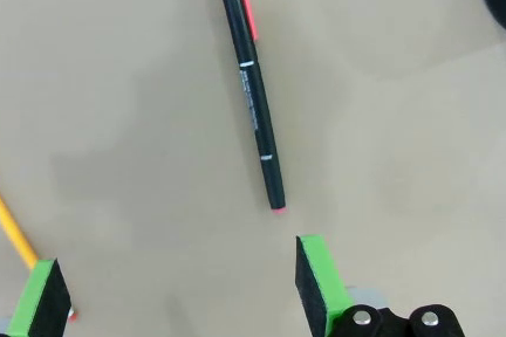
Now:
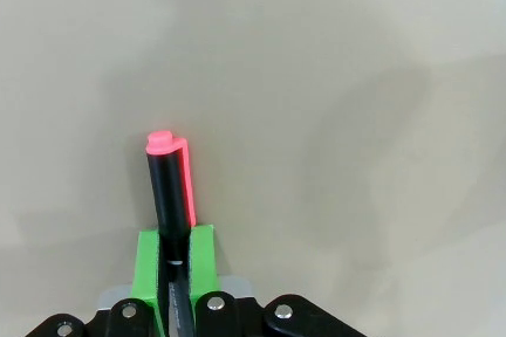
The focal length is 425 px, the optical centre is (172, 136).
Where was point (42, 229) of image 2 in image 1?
[150, 65]
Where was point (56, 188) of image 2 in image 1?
[162, 29]
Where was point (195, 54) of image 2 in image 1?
out of view
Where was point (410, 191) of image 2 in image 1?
[399, 20]
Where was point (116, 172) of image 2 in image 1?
[204, 12]
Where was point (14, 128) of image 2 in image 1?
out of view
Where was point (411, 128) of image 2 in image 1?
out of view
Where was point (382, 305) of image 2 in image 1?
[403, 121]
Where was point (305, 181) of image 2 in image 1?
[327, 12]
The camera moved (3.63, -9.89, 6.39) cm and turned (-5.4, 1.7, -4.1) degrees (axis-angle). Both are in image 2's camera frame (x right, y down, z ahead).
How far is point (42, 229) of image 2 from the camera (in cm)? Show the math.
Match in image 1: (150, 65)
Lens distortion: too large to triangulate
Depth ≈ 16.1 cm
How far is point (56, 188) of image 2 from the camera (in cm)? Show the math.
Match in image 1: (162, 29)
Lens distortion: small
With the camera's turn undone = (162, 29) rotated by (5.4, -1.7, 4.1) degrees = (158, -16)
Shift in y = -16 - 188 = -204 px
Pixels from centre = -16 - 136 = -152 px
Depth = (focal length × move down - pixels from centre × move ahead) / shift = (425 × (-9.89) - (-152) × 6.39) / (-204) = (-4203.25 - (-971.28)) / (-204) = -3231.97 / (-204) = 15.8 cm
